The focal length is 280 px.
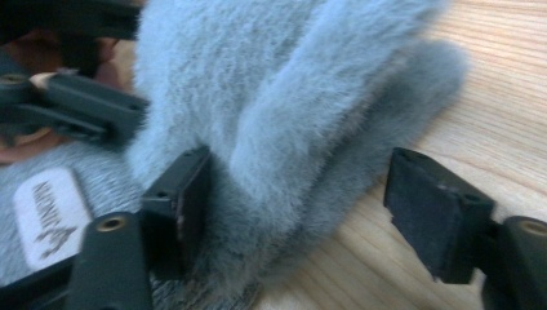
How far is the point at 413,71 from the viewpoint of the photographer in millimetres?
93

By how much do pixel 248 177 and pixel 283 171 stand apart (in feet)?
0.042

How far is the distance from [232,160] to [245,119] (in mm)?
15

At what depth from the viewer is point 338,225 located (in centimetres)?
11.0

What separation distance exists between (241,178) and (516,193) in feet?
0.307

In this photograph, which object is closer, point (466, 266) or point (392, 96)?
point (466, 266)

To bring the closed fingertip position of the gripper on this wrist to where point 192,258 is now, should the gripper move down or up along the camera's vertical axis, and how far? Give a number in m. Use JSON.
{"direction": "down", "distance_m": 0.022}

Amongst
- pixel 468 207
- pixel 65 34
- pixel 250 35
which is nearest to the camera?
pixel 468 207

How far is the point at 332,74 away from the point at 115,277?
67 millimetres

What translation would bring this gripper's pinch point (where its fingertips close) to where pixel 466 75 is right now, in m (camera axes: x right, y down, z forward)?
(0.072, -0.040, 0.004)

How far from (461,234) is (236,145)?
7.0 centimetres

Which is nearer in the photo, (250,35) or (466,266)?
(466,266)

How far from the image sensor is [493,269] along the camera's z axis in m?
0.061

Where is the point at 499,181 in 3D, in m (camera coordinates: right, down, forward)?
(0.079, 0.009, 0.097)

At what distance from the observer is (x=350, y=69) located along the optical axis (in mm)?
75

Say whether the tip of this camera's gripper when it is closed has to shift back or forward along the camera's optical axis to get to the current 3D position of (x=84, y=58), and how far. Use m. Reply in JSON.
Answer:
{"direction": "forward", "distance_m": 0.039}

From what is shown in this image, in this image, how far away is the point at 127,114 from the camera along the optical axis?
0.092m

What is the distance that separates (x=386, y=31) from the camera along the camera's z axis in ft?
0.240

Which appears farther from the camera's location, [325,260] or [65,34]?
[65,34]

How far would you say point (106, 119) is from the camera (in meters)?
0.100

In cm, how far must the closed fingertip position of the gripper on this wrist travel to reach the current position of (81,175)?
8.7

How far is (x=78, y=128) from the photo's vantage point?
0.103m

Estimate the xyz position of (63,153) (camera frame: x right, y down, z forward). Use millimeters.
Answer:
(-90, -1, 120)

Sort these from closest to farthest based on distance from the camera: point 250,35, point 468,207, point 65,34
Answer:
point 468,207, point 250,35, point 65,34

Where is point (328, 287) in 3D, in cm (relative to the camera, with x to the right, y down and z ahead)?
(2.0, 4.9, 10.3)

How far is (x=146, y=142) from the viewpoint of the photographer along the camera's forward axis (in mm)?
94

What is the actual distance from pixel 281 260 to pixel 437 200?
0.062 meters
